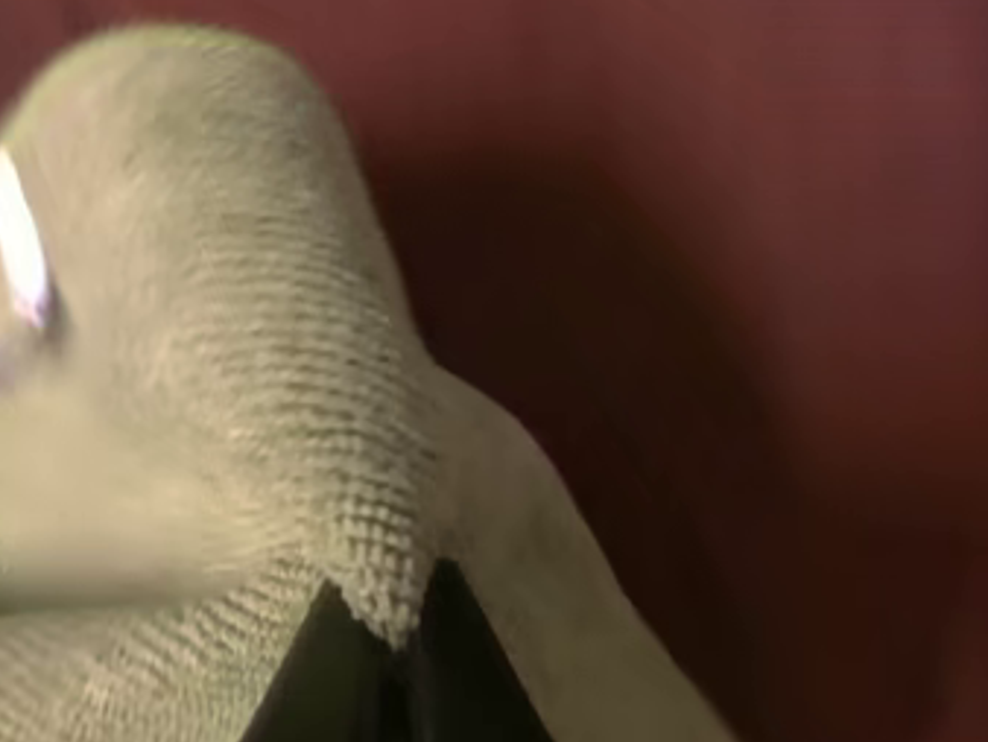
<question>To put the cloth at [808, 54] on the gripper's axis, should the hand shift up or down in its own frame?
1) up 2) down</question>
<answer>1</answer>
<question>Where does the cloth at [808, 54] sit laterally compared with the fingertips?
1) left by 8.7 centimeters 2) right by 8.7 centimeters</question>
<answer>2</answer>
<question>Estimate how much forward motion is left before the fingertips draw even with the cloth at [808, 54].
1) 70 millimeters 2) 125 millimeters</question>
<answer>2</answer>
